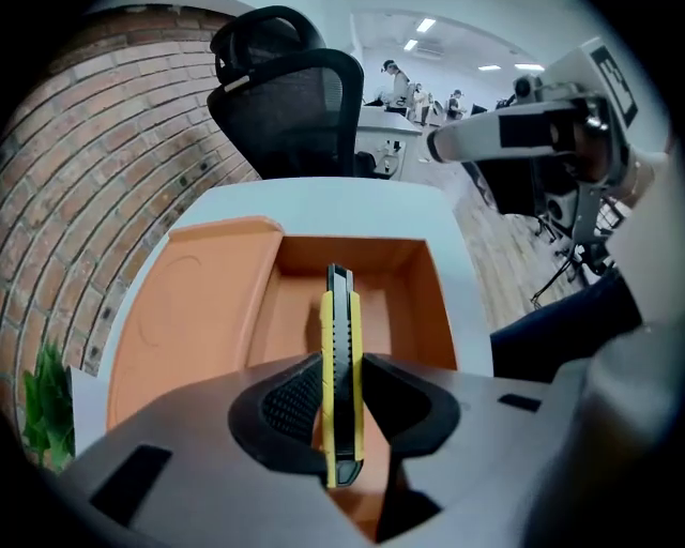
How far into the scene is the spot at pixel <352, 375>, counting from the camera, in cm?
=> about 9.7 cm
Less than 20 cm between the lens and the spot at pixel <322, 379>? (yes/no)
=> yes
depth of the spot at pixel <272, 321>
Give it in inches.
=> about 5.8 in
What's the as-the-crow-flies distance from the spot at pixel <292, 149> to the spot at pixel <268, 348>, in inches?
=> about 21.4 in
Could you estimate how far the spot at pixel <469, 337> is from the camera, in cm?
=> about 13.6 cm
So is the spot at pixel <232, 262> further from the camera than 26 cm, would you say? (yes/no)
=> no
